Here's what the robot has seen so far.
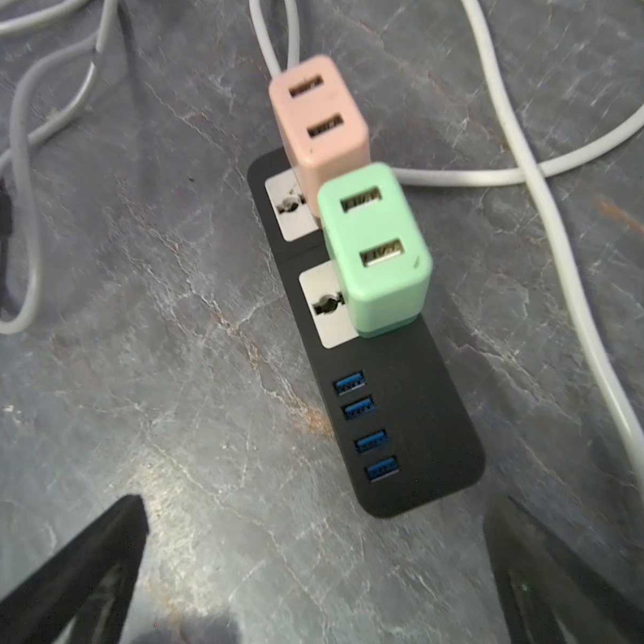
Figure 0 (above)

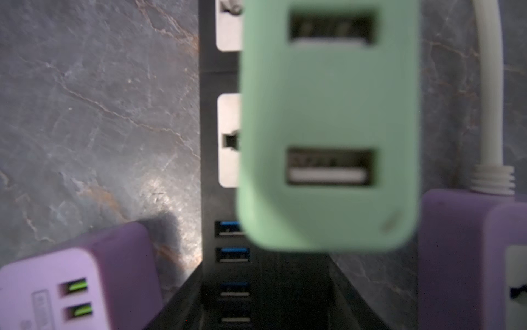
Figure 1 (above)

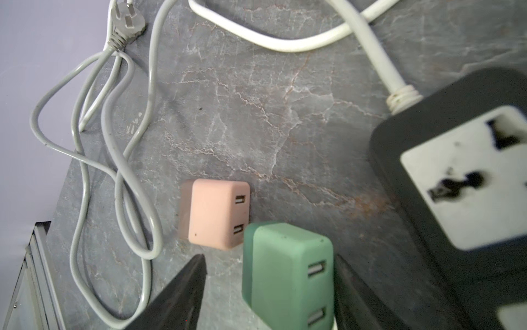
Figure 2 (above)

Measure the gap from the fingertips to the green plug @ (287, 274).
around 0.021 m

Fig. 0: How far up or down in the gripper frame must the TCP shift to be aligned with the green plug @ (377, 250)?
up: 0.054 m

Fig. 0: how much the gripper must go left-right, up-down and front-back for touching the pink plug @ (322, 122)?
right: 0.005 m; up: 0.086 m; forward: 0.076 m

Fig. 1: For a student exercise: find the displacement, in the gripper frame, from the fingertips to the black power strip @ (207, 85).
left: 0.022 m; up: 0.079 m; forward: 0.016 m

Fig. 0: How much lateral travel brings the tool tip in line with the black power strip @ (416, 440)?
right: 0.040 m

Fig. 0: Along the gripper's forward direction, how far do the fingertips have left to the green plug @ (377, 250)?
around 0.043 m

